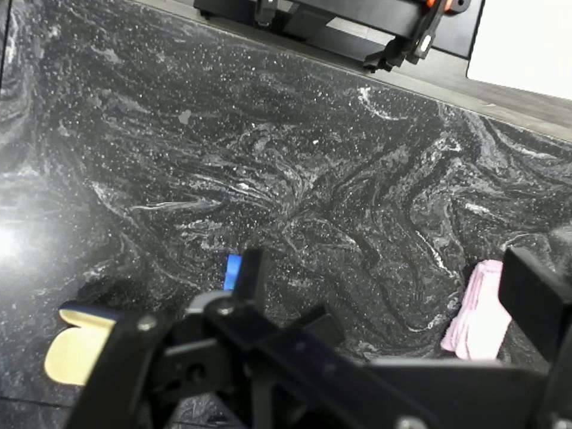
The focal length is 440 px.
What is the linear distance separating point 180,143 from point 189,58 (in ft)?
0.307

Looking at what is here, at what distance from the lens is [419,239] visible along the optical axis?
569 millimetres

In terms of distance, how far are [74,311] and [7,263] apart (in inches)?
4.11

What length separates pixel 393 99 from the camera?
0.516 m

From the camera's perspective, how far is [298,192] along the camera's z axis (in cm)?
53.5

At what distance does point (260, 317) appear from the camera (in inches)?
4.38

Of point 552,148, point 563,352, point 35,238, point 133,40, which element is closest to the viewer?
point 563,352

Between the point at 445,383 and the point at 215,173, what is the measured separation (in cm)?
45.2

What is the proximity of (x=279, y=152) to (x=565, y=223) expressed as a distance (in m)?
0.407

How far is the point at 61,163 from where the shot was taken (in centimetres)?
49.6

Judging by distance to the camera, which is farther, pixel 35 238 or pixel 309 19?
pixel 309 19

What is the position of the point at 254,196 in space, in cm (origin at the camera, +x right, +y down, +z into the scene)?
(-3.8, -2.2, 53.0)

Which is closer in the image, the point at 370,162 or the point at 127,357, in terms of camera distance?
the point at 127,357

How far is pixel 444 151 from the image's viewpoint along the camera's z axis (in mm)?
541

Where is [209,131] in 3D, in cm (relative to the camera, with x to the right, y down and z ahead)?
(-8.8, -9.5, 50.5)

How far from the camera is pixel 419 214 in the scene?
1.834 feet

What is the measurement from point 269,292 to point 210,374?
17.85 inches

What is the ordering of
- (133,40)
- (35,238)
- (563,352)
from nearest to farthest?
(563,352) < (133,40) < (35,238)

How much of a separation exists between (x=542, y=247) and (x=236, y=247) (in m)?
0.419

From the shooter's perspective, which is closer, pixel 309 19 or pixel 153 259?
pixel 153 259

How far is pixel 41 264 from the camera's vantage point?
0.522m

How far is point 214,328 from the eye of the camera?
0.356ft

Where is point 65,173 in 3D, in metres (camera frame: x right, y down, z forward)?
(-0.247, -0.047, 0.499)
